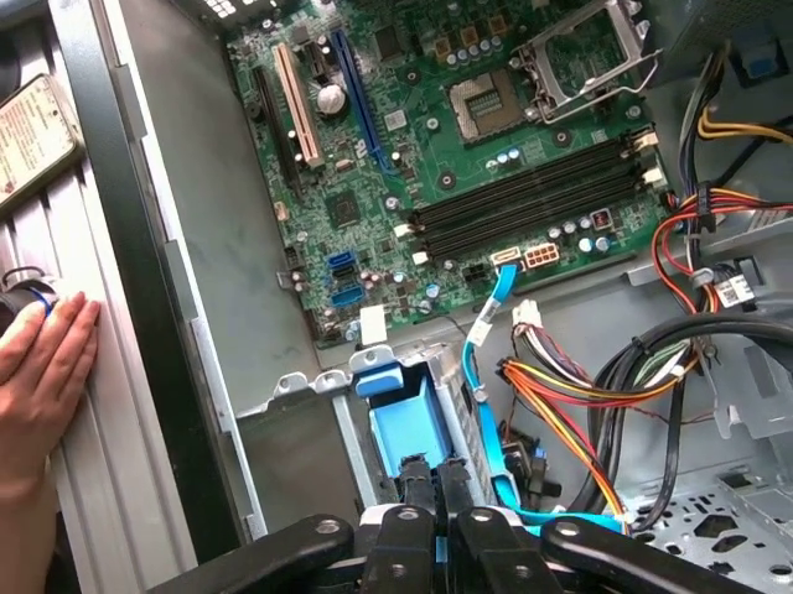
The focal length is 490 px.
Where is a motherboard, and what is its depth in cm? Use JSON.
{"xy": [444, 142], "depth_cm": 32.2}
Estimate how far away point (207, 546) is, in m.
0.177
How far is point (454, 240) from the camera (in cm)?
31.3
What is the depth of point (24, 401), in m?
0.357
